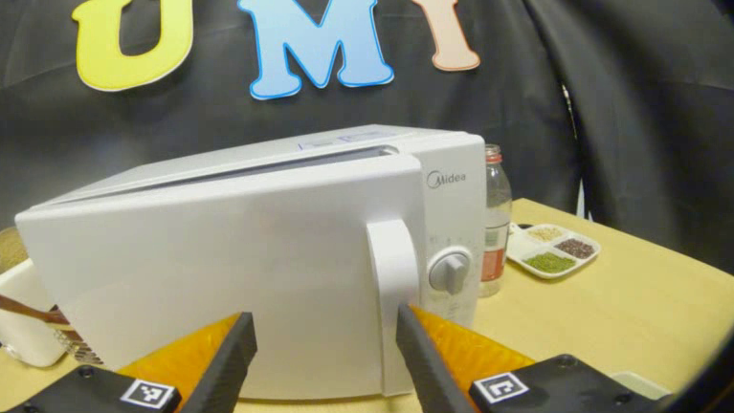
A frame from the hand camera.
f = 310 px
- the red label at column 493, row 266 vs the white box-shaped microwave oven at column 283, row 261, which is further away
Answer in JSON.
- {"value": "red label"}
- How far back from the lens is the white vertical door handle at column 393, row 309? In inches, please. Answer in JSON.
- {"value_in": 6.1}
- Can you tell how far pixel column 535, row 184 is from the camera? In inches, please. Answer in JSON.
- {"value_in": 36.1}
